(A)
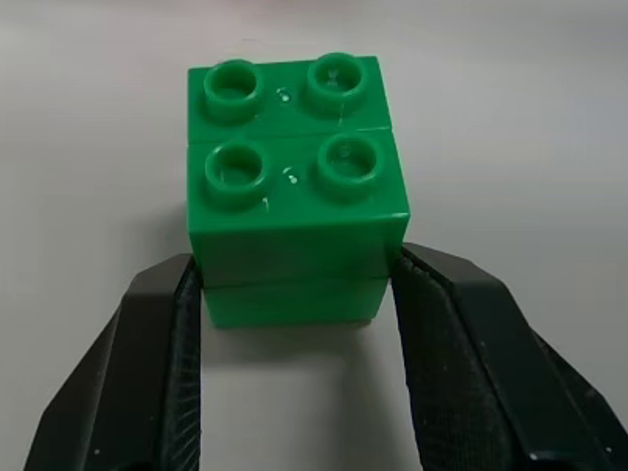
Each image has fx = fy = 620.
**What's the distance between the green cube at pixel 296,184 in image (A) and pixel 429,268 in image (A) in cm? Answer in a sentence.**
The green cube at pixel 296,184 in image (A) and pixel 429,268 in image (A) sit about 2.2 centimetres from each other.

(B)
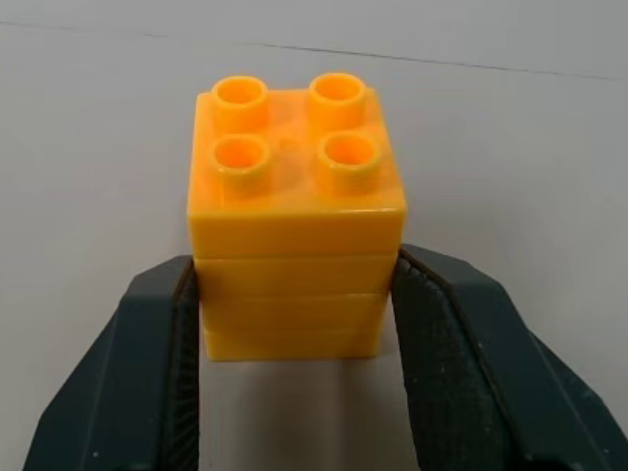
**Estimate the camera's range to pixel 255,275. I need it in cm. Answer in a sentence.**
The range from the camera to pixel 255,275 is 9.5 centimetres.

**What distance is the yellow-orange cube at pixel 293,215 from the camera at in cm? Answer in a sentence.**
Along the camera's viewing axis, the yellow-orange cube at pixel 293,215 is 8.6 centimetres out.

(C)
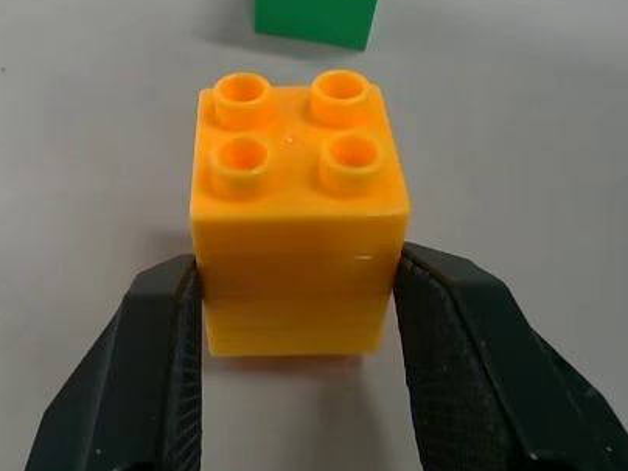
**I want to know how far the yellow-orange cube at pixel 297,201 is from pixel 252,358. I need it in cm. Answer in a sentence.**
Pixel 252,358 lies at a distance from the yellow-orange cube at pixel 297,201 of about 3.4 centimetres.

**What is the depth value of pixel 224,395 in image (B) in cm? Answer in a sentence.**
Pixel 224,395 in image (B) lies at roughly 10.0 centimetres from the camera.

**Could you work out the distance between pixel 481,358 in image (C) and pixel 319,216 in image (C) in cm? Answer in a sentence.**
From pixel 481,358 in image (C) to pixel 319,216 in image (C) it is 3.0 centimetres.

